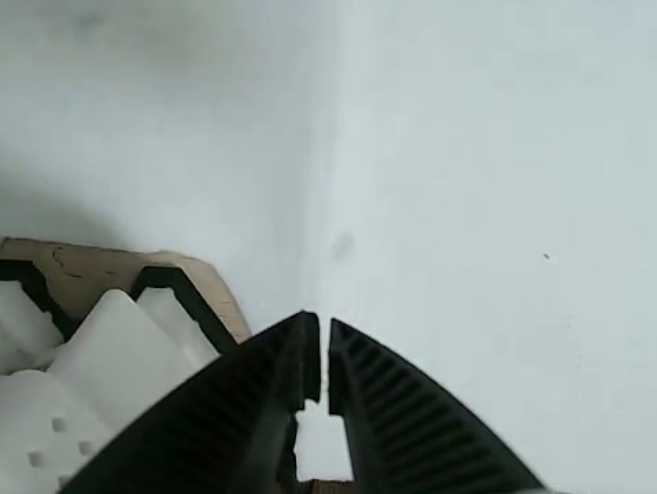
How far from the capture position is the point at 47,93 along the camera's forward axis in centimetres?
19.6

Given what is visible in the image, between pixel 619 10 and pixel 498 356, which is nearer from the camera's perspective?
pixel 619 10

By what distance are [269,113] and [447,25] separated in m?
0.059

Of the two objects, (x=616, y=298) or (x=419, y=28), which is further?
(x=616, y=298)

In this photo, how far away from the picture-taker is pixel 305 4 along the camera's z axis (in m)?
0.177

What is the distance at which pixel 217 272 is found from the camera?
219 millimetres

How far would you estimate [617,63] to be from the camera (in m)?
0.176

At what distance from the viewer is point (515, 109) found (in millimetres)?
184

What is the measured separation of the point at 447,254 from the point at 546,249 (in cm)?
3.3

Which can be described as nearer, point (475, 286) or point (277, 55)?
point (277, 55)

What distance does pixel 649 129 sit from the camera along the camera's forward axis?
183 mm

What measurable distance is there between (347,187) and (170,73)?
0.210 feet

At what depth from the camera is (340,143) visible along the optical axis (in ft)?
0.635

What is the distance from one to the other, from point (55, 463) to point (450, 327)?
0.430 ft

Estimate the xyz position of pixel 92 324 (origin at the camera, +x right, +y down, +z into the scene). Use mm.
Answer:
(-75, 25, 202)

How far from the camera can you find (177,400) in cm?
10.6

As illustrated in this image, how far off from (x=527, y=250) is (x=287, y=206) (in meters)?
0.081

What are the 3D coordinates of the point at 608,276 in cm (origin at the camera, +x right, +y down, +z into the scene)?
(9.5, 1.0, 20.6)

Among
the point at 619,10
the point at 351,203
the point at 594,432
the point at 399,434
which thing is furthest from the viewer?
the point at 594,432

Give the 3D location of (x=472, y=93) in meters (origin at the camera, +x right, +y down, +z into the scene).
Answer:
(0.043, -0.046, 0.183)

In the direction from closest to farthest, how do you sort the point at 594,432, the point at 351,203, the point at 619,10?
the point at 619,10, the point at 351,203, the point at 594,432

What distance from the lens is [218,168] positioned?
20.1cm

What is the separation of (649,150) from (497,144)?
4.6 centimetres
